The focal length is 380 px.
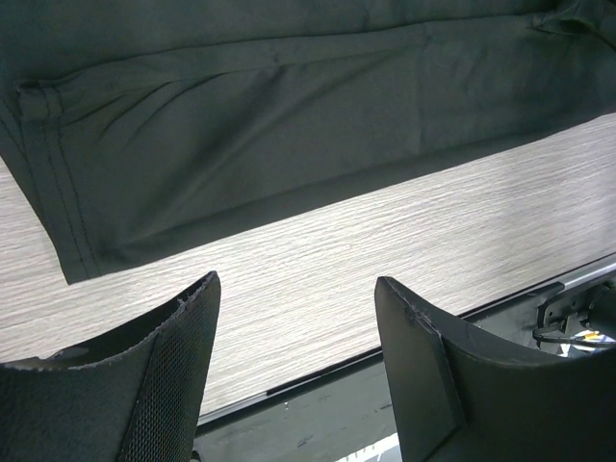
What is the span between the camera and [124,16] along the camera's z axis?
0.211m

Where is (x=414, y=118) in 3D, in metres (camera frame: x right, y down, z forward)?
(0.085, -0.092, 0.303)

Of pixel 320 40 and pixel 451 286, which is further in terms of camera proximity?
pixel 451 286

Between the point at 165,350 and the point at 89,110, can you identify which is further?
the point at 89,110

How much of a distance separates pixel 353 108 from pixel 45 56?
0.633ft

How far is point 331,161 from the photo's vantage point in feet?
0.946

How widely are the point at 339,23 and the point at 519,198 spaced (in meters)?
0.254

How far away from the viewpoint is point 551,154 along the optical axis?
0.379 meters

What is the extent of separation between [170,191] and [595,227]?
1.570ft

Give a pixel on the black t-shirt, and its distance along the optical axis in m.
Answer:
(242, 115), 0.252 m

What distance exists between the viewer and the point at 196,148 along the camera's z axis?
0.813 feet

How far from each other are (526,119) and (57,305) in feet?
1.343

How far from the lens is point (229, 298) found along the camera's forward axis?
294mm

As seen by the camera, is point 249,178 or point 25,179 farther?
point 249,178

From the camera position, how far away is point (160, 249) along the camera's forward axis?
25.9 cm

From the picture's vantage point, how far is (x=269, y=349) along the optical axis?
0.326 metres

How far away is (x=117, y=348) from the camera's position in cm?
7.7

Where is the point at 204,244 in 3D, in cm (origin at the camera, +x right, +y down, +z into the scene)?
(-7.5, 0.9, 27.3)
